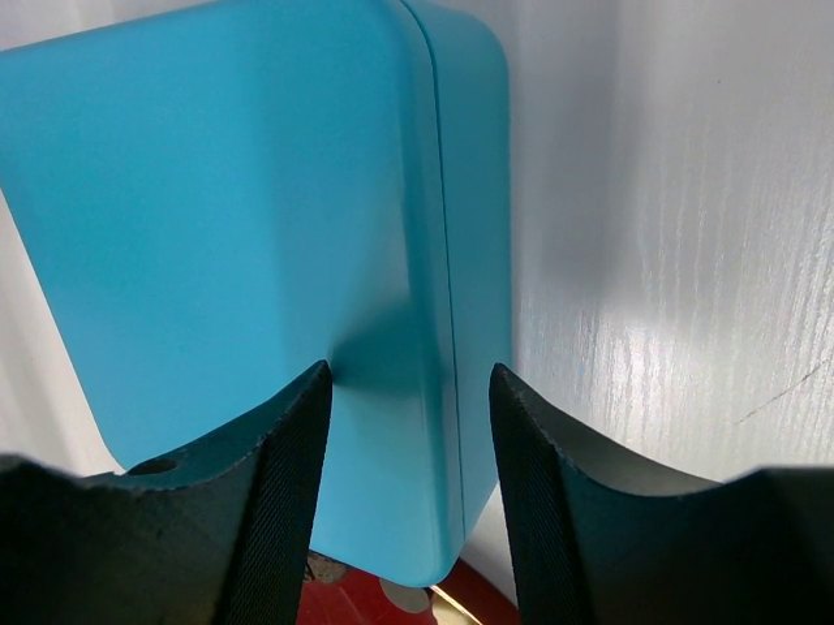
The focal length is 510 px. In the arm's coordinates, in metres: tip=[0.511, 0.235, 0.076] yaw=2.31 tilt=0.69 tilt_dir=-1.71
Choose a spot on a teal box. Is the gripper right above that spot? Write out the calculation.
Teal box: at (256, 189)
Where the gripper would land: (409, 373)
Offset right in the image ≈ -0.039 m
Offset up in the image ≈ 0.053 m
Image right, in the arm's axes = (cos(yaw), sin(yaw)) = (cos(2.31), sin(2.31)) = (-0.674, 0.739)
Image up, in the arm's axes = (-sin(yaw), cos(yaw)) = (-0.739, -0.674)
Move = offset right × image right + offset up × image up = -0.039 × (-0.674, 0.739) + 0.053 × (-0.739, -0.674) = (-0.013, -0.065) m
Goal = tip + move = (0.511, 0.235) + (-0.013, -0.065) = (0.498, 0.170) m
Distance to move = √((-0.013)² + (-0.065)²) = 0.066 m
Lined up (within 0.02 m)? 0.066 ≥ 0.02, so no
